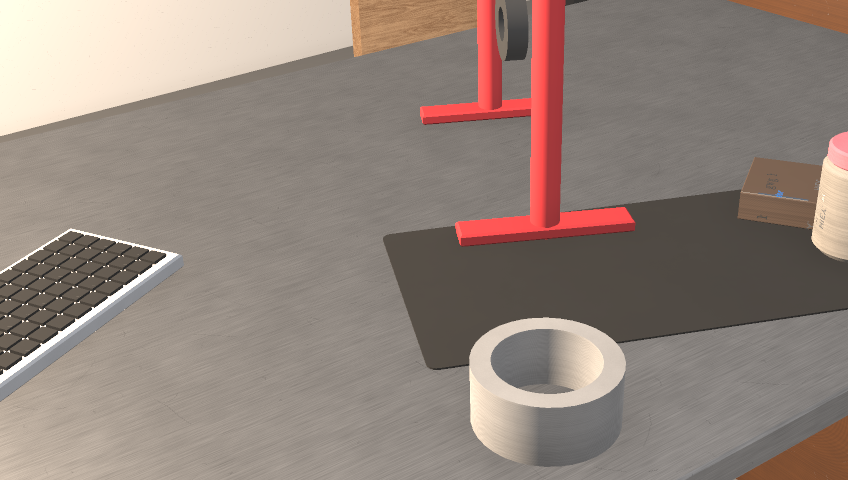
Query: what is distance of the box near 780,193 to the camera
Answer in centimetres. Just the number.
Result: 96.4
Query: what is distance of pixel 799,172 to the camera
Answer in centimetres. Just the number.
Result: 100.0
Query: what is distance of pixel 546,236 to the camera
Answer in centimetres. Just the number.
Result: 95.9
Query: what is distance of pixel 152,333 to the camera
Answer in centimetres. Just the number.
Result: 85.3
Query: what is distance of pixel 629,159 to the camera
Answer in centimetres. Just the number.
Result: 111.0
